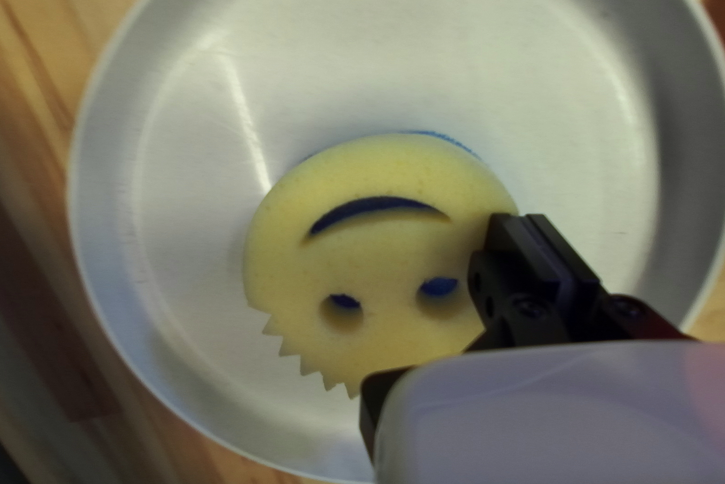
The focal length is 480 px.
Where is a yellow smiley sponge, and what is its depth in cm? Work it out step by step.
Position in the image: (393, 247)
Edge pixels: (255, 308), (513, 201)
Size in pixels = sqrt((513 - 255)^2 + (308 - 201)^2) = 279 px
Physical size ≈ 9.6 cm
Depth = focal length * physical size / size in pixels = 480 * 9.6 / 279 = 16.5 cm
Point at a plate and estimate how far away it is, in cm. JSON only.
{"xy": [177, 187], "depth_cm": 20.4}
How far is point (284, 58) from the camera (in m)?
0.180
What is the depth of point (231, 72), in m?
0.183
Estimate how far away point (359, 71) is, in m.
0.180
